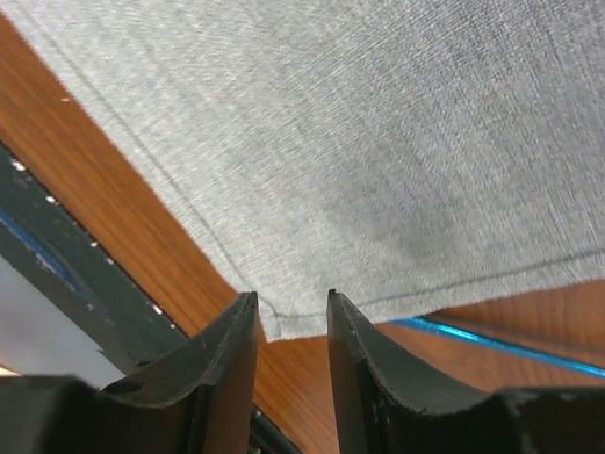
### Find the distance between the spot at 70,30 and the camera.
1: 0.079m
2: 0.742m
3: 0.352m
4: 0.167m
4

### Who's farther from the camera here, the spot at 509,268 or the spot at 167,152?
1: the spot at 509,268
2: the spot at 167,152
2

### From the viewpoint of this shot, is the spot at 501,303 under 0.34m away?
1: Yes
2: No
1

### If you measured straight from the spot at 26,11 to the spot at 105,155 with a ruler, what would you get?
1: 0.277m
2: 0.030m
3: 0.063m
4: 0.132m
3

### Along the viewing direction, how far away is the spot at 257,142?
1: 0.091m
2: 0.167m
2

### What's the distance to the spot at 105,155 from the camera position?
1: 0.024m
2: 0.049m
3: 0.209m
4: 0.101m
3

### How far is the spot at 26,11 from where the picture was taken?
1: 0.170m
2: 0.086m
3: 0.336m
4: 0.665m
1

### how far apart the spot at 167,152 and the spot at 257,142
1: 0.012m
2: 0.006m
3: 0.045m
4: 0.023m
3

